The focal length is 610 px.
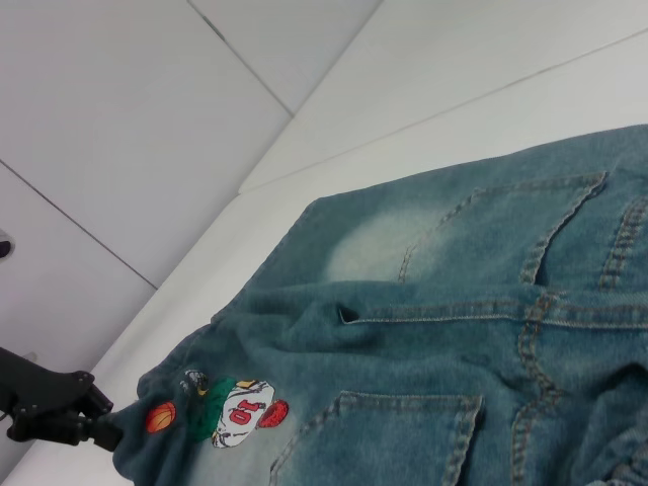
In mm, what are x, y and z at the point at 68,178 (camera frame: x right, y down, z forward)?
(-364, -92, 860)

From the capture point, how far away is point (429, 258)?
434 mm

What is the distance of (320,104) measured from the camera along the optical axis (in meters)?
1.01

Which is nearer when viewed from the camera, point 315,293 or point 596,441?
point 596,441

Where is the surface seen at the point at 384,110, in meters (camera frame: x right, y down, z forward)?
(0.067, -0.165, 0.755)

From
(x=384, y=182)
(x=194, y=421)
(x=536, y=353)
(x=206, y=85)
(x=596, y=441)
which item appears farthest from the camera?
(x=206, y=85)

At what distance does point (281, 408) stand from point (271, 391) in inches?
1.22

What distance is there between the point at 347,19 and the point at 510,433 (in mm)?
1012

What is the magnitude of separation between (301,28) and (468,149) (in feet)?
2.19

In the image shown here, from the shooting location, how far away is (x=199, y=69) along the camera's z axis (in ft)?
3.21

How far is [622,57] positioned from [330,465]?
13.82 inches

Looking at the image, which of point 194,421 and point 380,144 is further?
point 380,144

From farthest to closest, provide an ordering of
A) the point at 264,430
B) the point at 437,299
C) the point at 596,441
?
1. the point at 264,430
2. the point at 437,299
3. the point at 596,441

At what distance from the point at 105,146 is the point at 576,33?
645mm

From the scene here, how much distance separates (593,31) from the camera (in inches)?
20.09

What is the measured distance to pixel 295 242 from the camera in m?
0.64

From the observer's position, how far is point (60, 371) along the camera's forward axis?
33.35 inches

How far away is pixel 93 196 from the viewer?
2.885 feet

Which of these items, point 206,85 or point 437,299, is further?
point 206,85

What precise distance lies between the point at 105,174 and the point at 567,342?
2.492ft

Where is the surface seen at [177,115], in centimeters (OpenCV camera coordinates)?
(-23.6, -19.9, 95.4)

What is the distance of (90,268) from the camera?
0.87 m

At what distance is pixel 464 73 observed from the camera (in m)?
0.65
